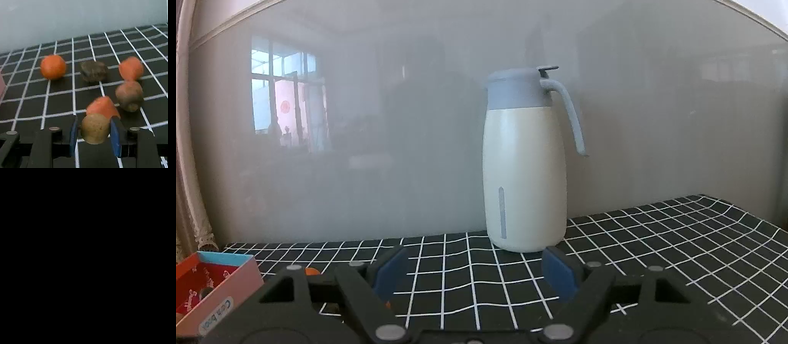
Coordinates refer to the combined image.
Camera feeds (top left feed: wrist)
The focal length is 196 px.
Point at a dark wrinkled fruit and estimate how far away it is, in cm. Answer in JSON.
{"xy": [94, 71], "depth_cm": 26.6}
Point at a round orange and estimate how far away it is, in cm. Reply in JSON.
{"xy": [53, 66], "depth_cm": 28.7}
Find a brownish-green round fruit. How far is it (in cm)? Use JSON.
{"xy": [95, 127], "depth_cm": 12.6}
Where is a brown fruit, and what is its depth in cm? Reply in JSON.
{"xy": [128, 96], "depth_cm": 20.5}
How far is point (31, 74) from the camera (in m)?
0.334
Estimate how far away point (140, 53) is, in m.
0.342
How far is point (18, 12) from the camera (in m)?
0.446
